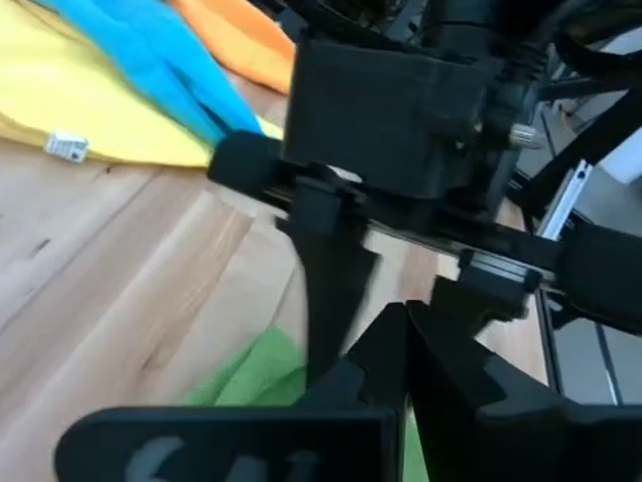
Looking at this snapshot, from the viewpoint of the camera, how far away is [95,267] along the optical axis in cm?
26.4

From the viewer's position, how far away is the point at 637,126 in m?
0.502

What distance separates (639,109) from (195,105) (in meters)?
0.507

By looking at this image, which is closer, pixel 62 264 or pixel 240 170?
pixel 240 170

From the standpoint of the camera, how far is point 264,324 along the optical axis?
293mm

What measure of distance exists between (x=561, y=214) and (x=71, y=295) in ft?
1.782

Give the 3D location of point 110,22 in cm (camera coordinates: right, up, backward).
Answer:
(-16.6, 17.3, -35.9)

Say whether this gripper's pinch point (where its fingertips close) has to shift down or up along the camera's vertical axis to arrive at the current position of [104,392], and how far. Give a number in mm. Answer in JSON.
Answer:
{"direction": "down", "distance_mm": 56}

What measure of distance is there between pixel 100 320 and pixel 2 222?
3.06 inches

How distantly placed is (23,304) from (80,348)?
0.036m

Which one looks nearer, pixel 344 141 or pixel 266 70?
pixel 344 141

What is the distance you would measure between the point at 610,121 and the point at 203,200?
1.658 ft

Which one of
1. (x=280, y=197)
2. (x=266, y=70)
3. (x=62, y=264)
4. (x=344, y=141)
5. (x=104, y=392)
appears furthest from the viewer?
(x=266, y=70)

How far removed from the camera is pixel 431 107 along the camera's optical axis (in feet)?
0.346

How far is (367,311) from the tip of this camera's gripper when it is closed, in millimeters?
238

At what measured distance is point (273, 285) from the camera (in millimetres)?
316

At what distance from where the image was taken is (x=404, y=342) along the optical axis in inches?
3.14

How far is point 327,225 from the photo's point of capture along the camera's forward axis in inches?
6.58

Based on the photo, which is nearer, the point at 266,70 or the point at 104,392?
the point at 104,392

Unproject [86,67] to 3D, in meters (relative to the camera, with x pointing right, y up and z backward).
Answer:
(-0.179, 0.133, -0.350)

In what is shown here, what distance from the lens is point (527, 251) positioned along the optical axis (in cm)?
14.4

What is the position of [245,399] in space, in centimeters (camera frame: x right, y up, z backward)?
(-4.3, -9.2, -25.5)

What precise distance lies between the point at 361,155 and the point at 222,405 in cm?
19.4

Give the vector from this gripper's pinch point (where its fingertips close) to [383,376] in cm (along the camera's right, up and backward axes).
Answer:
(-1.1, -0.1, 4.2)

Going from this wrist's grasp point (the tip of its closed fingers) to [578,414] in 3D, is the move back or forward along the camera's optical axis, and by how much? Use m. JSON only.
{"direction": "back", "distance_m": 0.074}

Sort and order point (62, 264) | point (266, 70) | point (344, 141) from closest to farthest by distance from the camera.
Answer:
point (344, 141) → point (62, 264) → point (266, 70)

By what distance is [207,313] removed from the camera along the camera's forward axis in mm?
279
